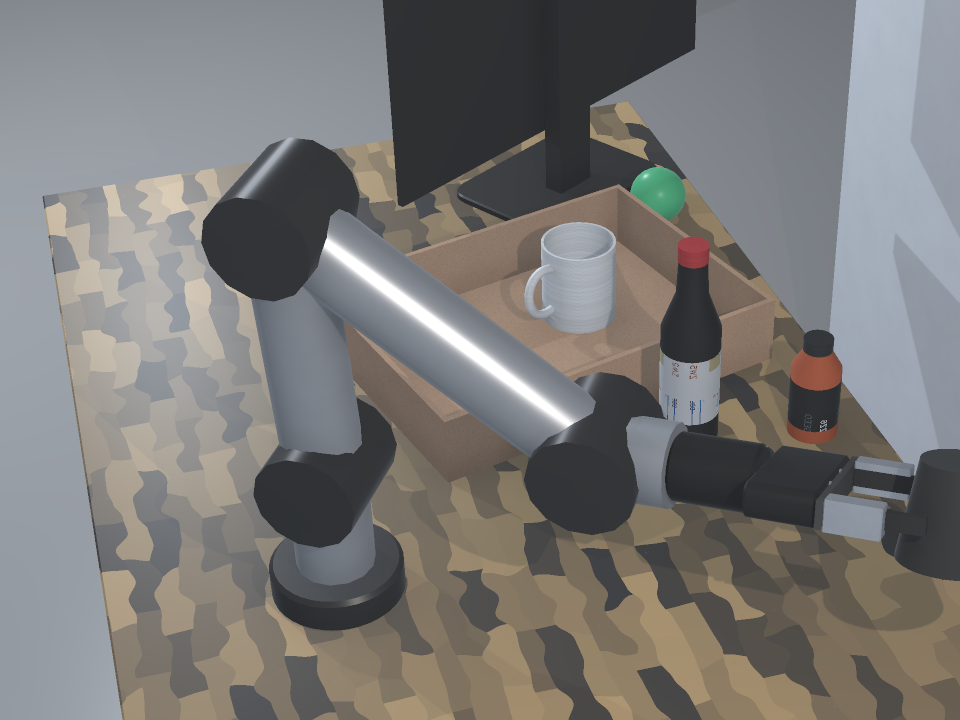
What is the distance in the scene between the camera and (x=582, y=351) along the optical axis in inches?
79.34

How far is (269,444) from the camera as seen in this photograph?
74.95 inches

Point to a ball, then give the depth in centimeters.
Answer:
(660, 191), 219.6 centimeters

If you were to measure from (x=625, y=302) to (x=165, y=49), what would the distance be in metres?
2.510

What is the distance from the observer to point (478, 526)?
1.782 m

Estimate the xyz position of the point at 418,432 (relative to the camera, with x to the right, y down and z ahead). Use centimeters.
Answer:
(-6.2, 7.3, 186.9)

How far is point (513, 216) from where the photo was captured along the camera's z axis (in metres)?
2.248

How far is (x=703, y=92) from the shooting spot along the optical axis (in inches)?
159.21

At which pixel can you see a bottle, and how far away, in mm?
[815, 390], 1830 mm

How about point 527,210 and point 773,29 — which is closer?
point 527,210

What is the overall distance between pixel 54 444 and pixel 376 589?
1543 millimetres

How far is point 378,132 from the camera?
3.950 metres

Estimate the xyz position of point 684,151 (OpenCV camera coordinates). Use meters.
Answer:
(0.424, -0.432, 3.825)

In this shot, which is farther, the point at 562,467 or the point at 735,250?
the point at 735,250

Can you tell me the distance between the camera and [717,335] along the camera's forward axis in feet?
5.869

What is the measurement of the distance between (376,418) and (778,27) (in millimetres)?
2895

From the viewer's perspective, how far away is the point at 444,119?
2.115 metres

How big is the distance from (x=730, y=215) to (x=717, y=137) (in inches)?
12.77
